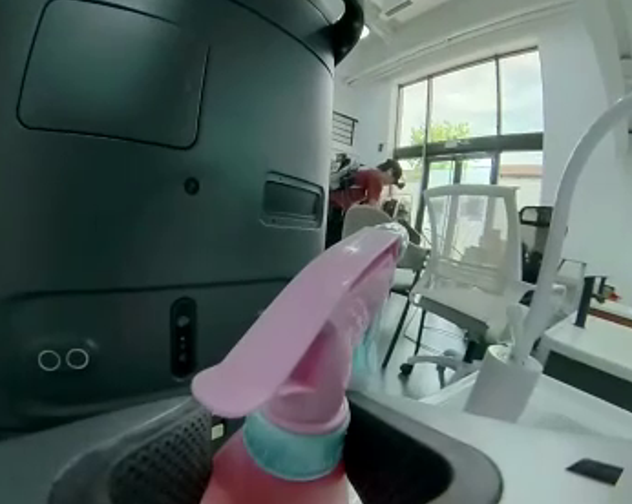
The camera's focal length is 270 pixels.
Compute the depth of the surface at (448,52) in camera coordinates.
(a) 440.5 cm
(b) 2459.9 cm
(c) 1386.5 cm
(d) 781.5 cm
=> a
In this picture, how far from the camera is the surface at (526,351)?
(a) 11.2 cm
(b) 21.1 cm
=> b
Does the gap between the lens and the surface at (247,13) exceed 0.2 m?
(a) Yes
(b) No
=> a
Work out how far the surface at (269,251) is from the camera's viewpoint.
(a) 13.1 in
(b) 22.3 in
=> a
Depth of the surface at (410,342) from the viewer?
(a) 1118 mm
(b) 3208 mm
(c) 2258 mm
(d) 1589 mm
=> d
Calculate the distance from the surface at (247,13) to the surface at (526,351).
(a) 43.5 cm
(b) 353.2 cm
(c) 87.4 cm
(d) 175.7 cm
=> a
